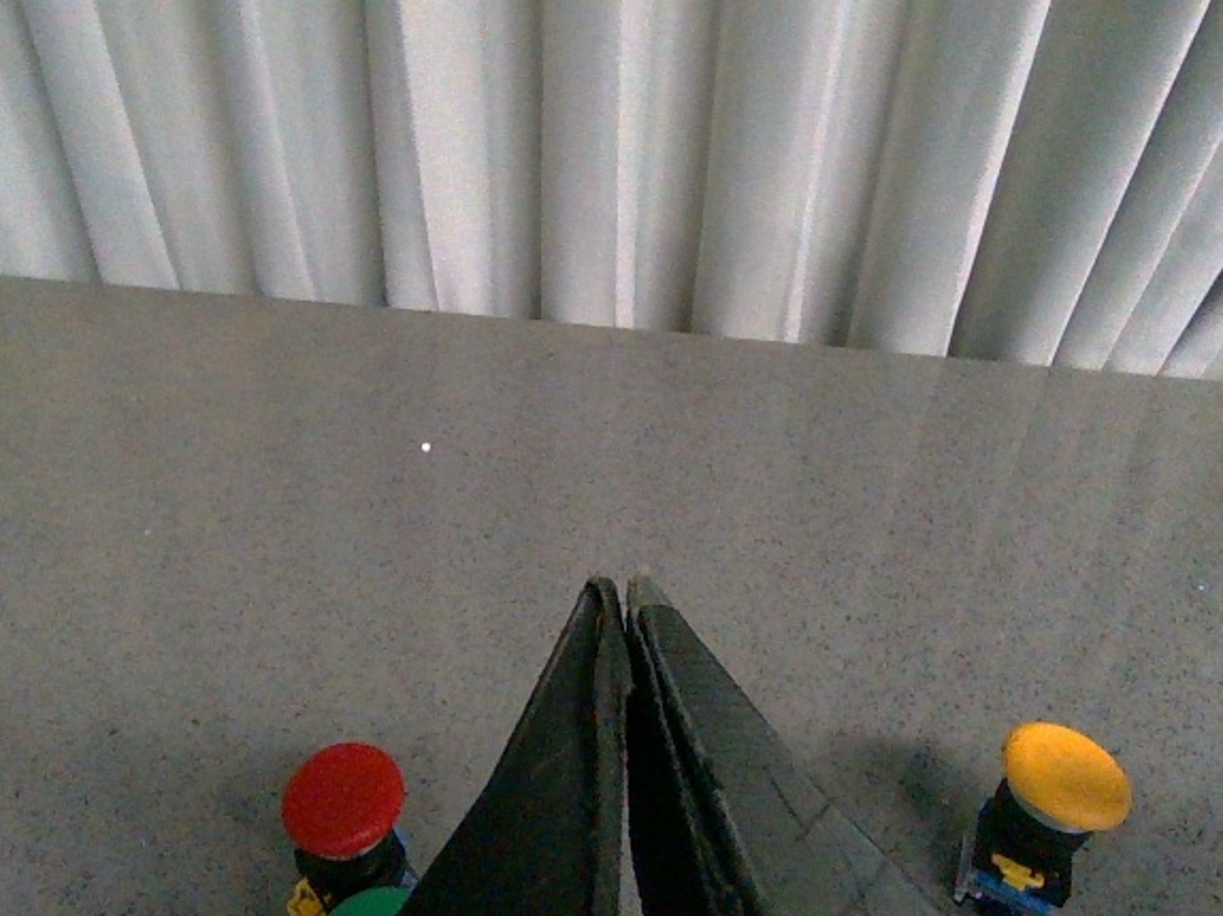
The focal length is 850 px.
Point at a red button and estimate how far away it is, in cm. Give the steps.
Pixel: (344, 797)
Endpoints: (306, 763), (381, 838)
Size in pixels = sqrt((381 - 306)**2 + (838 - 763)**2) = 106 px
True size ~ 3.4 cm
Distance from the camera = focal length * true size / size in pixels = 850 * 3.4 / 106 = 27.3 cm
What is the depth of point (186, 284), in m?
0.788
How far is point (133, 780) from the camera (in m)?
0.344
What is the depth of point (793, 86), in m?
0.592
